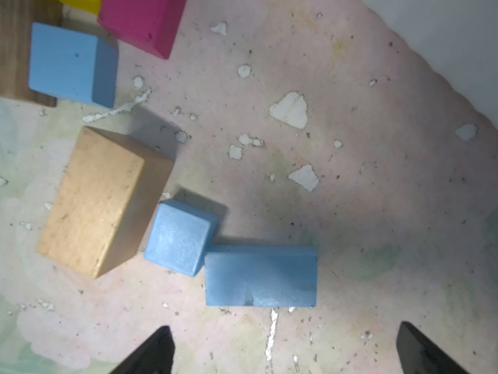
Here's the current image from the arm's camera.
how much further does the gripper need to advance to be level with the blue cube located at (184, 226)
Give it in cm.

4.0 centimetres

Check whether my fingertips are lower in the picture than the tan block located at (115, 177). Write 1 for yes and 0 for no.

1

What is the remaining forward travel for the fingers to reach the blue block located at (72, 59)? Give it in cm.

6.5 centimetres

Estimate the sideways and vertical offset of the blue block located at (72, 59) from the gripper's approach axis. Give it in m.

left by 0.101 metres, up by 0.095 metres

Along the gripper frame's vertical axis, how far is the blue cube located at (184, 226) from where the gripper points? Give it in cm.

up by 2.3 centimetres

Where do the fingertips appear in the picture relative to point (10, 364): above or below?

above

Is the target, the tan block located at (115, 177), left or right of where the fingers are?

left

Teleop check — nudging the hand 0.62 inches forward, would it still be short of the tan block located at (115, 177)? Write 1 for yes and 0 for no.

1

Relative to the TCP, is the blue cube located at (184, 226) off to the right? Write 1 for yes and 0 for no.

0

